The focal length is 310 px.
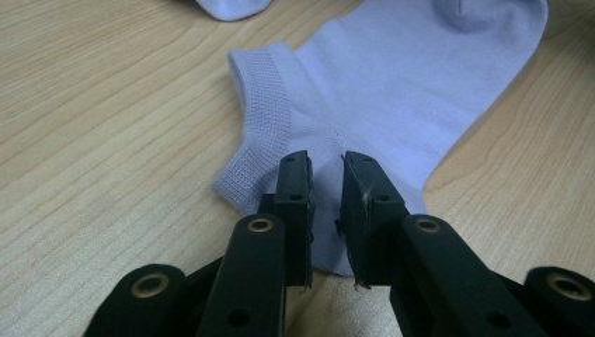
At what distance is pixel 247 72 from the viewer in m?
0.106

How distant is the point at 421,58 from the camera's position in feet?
0.466

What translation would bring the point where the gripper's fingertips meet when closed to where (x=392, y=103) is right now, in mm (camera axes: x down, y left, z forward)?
(-34, -29, 10)

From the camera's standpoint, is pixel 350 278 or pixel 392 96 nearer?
pixel 350 278

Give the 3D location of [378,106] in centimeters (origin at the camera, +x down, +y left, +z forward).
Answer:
(-2.5, -3.2, 12.2)

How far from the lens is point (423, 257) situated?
0.058m

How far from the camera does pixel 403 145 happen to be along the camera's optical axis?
0.114 metres

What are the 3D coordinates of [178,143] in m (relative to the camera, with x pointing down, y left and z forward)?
(-0.010, 0.046, 0.118)

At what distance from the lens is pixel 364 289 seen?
10.2cm

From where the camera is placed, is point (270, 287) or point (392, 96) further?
point (392, 96)

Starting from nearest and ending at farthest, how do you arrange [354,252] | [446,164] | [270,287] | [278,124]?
1. [270,287]
2. [354,252]
3. [278,124]
4. [446,164]

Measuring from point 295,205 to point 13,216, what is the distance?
99 millimetres

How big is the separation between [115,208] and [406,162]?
0.104m

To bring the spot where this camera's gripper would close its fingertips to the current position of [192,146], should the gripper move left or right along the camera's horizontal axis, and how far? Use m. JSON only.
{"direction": "left", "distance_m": 0.050}

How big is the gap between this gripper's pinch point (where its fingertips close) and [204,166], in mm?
46

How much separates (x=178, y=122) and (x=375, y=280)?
0.094 m

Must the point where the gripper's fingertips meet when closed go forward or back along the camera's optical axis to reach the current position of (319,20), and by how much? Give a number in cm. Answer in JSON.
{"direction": "forward", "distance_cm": 4.2}

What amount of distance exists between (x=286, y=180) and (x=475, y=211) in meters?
0.084

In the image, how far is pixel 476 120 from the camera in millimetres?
135

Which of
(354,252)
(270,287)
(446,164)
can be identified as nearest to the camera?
(270,287)

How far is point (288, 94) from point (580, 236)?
12.7 centimetres

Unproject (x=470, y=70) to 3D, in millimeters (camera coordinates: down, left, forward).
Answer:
(-46, -81, 142)

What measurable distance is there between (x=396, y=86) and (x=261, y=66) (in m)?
0.059

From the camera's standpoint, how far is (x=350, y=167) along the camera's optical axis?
8.7 centimetres

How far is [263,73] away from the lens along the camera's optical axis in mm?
107

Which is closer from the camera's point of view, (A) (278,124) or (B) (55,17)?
(A) (278,124)

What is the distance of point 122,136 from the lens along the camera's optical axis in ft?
0.384
